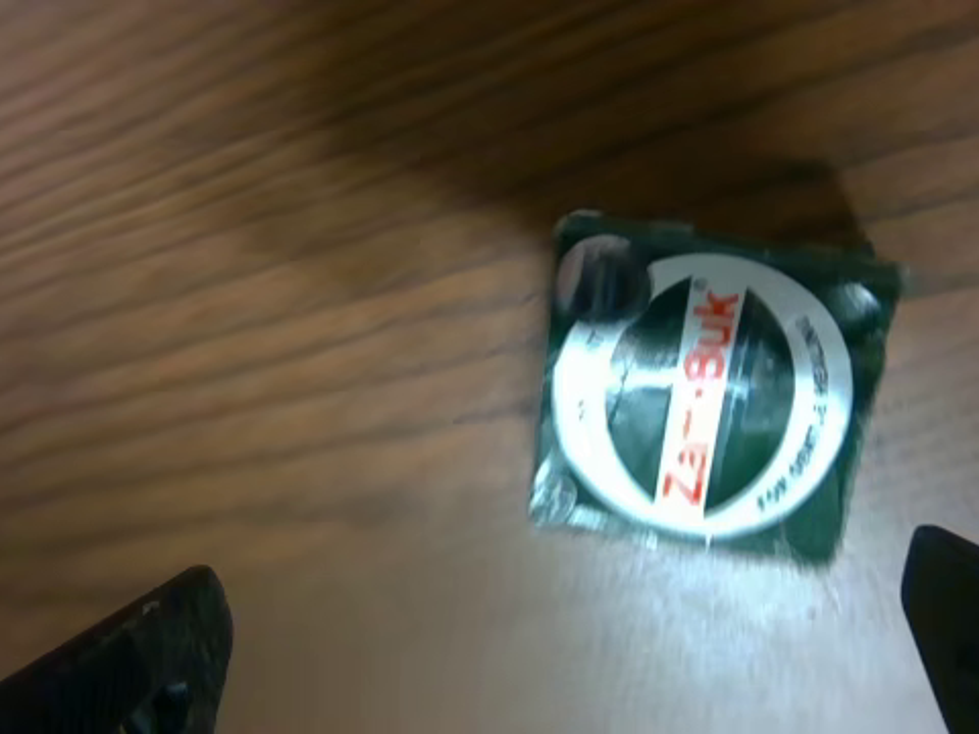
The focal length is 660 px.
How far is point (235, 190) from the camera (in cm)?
15.6
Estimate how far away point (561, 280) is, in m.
0.120
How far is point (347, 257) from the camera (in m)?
0.156
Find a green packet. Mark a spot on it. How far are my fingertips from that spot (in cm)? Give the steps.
Where the fingertips would meet: at (543, 606), depth ≈ 9.5 cm
Green packet: at (716, 349), depth ≈ 11.6 cm
Forward = object depth - fingertip depth = 11.6 - 9.5 = 2.1 cm
Right of the fingertips ≈ 3.0 cm
Down from the fingertips ≈ -3.7 cm
Straight-line distance = √(forward² + right² + down²) = √(2.1² + 3.0² + (-3.7)²) = 5.2 cm
